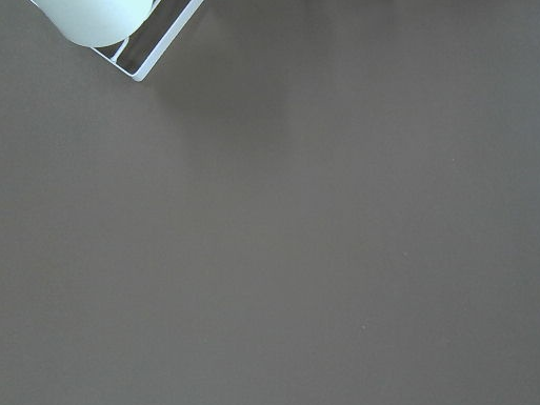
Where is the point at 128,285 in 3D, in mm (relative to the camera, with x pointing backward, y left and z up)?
(-400, 113, -67)

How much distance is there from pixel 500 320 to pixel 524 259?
0.162 ft

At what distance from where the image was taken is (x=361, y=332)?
37.4 cm

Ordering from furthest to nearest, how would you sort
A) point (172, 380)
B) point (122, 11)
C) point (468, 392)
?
point (172, 380), point (468, 392), point (122, 11)

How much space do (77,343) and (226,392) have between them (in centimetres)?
12.7

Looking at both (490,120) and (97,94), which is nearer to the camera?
(490,120)

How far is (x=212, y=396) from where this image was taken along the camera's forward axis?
383 mm

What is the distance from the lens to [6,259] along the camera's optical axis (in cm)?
41.5

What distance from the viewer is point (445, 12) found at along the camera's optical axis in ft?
1.278

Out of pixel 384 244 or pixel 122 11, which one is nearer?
pixel 122 11

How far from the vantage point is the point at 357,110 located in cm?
39.1

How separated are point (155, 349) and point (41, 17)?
30.4 cm

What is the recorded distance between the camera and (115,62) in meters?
0.413

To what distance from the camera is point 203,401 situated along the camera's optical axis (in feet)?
1.260

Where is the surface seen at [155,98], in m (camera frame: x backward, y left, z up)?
(-0.413, 0.097, 0.088)

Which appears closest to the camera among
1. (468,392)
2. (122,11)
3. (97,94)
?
(122,11)

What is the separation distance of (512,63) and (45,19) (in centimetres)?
39.7

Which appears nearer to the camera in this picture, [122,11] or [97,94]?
[122,11]

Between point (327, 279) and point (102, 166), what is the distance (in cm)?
20.8

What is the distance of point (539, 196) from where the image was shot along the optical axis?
0.367 metres

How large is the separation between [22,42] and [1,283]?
8.24 inches

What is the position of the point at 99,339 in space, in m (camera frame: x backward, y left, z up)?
(-0.399, 0.136, -0.109)

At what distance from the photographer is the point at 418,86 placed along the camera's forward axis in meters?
0.387
